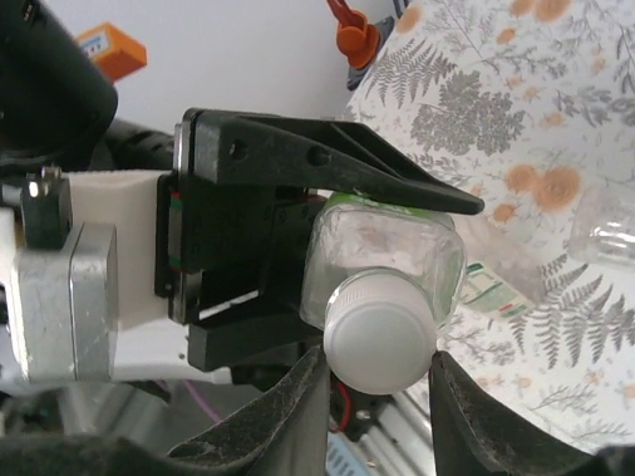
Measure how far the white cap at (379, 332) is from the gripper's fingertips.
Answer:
I estimate 0.008 metres.
